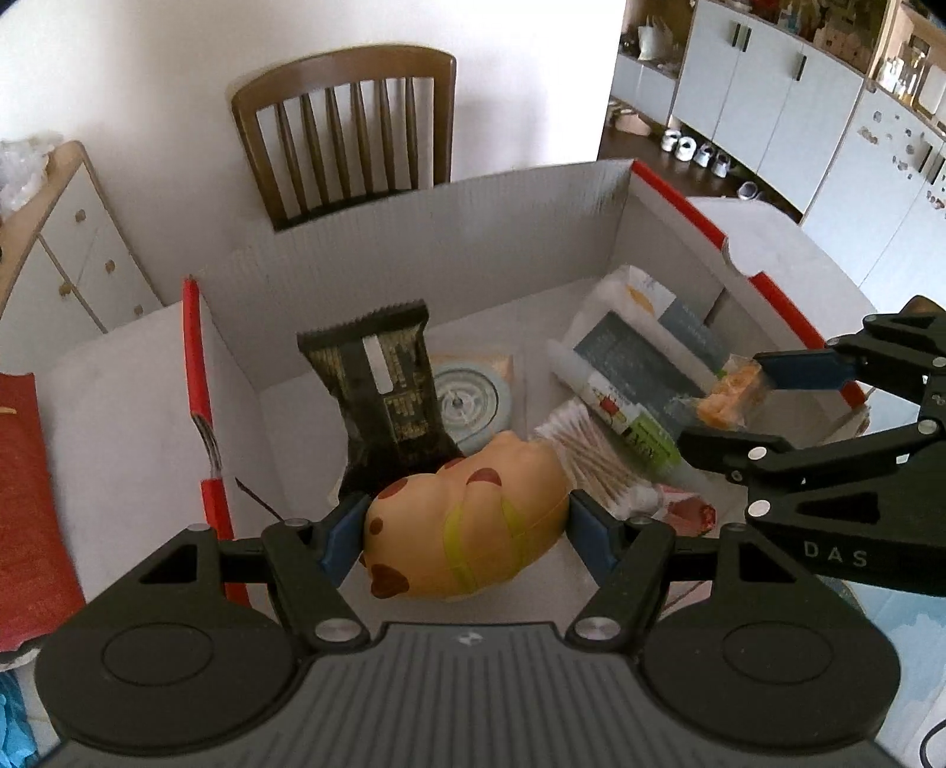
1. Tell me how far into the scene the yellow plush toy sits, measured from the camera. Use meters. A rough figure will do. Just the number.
0.13
